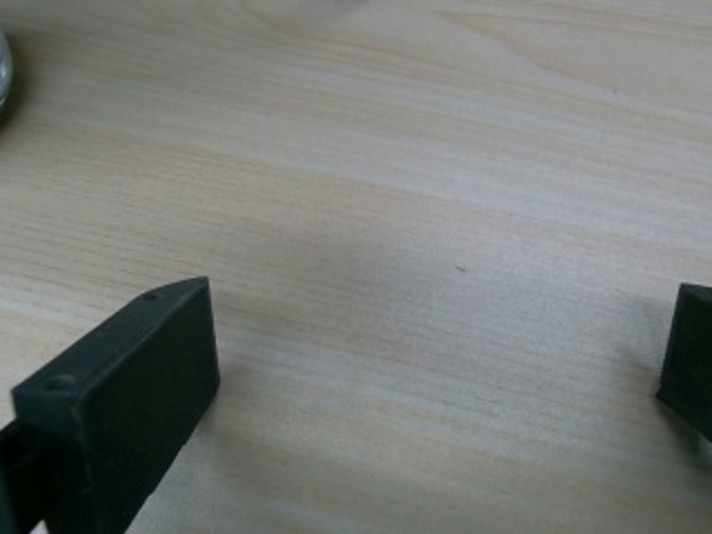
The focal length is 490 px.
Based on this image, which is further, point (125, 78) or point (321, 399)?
point (125, 78)

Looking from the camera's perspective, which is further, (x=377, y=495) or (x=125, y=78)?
(x=125, y=78)

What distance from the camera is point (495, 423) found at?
0.12 m

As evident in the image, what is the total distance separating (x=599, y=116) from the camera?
16.2 cm

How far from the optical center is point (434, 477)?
116mm

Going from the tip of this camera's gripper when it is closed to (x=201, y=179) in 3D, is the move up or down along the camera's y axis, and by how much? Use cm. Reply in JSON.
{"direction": "up", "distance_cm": 3.5}

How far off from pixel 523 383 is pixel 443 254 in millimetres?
43

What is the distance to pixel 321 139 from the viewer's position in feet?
0.54

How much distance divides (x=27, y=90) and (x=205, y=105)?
7.0cm

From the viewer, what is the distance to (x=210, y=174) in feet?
0.53

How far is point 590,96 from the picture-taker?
0.547 ft

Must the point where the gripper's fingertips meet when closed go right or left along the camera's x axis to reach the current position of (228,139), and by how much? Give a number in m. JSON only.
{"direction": "left", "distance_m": 0.061}

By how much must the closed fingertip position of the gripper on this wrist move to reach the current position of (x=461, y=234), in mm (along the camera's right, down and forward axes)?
(15, -16, 33)

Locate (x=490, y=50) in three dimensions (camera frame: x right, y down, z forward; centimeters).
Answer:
(5.2, -8.3, 18.1)

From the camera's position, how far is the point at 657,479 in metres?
0.11

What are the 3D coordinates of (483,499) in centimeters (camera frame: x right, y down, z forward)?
(3.1, 5.5, 11.3)

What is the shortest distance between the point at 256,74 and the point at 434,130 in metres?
0.07

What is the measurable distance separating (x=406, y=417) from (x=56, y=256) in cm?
11.3

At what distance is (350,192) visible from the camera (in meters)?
0.15

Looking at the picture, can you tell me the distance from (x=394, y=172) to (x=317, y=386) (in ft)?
0.24

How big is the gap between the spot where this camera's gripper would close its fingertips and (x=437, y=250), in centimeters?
3.4

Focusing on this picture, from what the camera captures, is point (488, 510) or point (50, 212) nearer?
point (488, 510)

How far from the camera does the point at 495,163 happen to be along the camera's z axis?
15.6 centimetres

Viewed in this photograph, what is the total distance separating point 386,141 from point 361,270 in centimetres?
5.0

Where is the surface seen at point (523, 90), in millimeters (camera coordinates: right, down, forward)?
(61, -64, 171)
